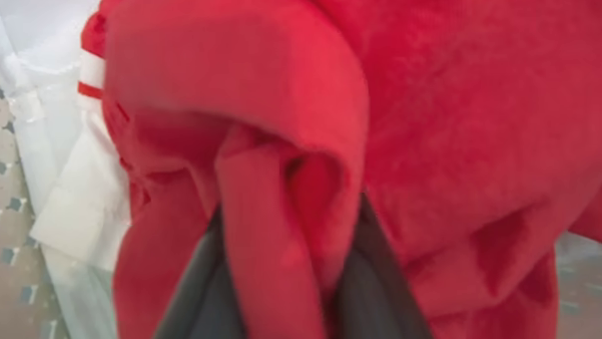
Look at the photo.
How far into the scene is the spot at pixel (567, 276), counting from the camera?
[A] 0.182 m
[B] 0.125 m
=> [A]
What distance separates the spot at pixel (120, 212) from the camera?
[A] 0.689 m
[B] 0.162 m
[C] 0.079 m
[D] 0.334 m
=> [B]
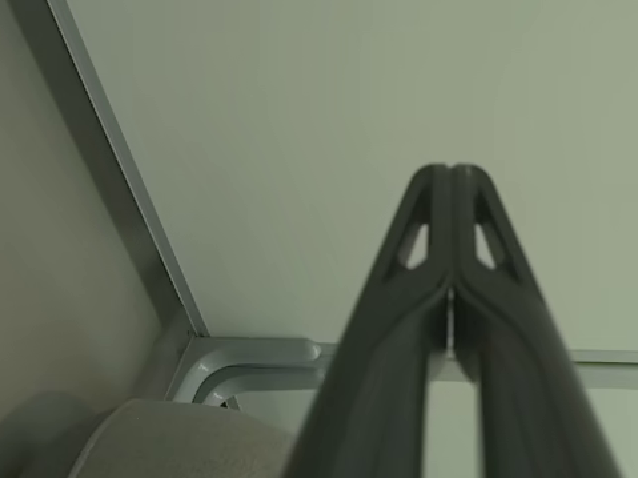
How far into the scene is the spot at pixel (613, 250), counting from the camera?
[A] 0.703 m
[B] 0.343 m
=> [A]
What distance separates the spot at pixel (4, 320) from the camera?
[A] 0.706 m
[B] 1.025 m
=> [A]
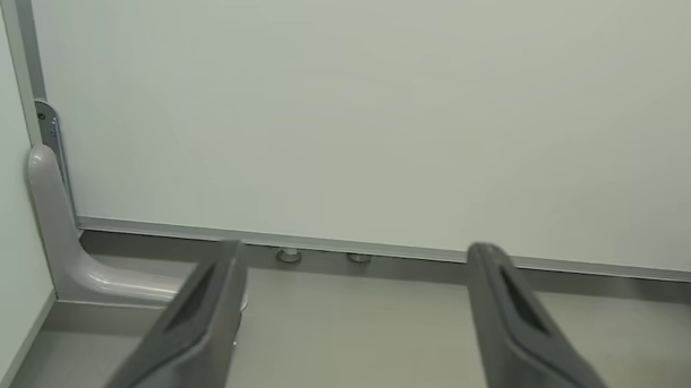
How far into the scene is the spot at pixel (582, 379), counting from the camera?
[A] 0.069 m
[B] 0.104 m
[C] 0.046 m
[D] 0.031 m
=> [A]
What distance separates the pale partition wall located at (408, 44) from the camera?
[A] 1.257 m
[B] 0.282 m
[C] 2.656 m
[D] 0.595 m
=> [D]
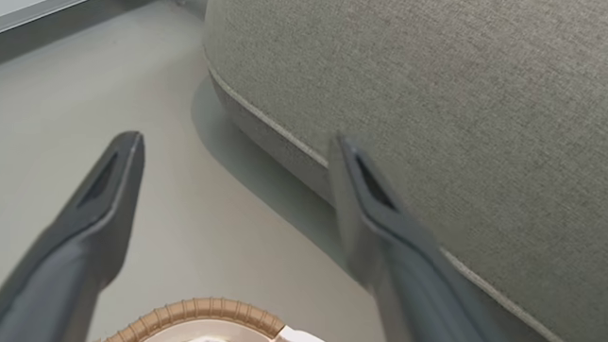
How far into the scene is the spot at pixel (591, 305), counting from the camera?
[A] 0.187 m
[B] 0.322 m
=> [B]
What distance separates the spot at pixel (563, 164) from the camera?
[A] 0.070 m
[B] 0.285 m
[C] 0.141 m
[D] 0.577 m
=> [B]
